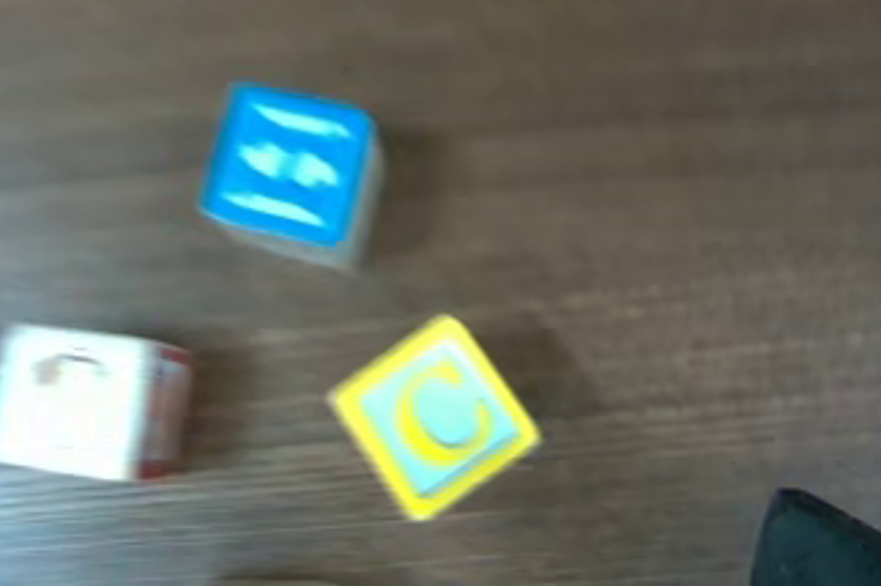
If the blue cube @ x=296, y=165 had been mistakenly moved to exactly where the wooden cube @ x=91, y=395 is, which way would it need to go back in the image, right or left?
Right
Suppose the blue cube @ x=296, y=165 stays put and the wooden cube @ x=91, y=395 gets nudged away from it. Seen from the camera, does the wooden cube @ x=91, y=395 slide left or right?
Left
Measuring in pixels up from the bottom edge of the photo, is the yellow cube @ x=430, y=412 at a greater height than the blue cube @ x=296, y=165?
No
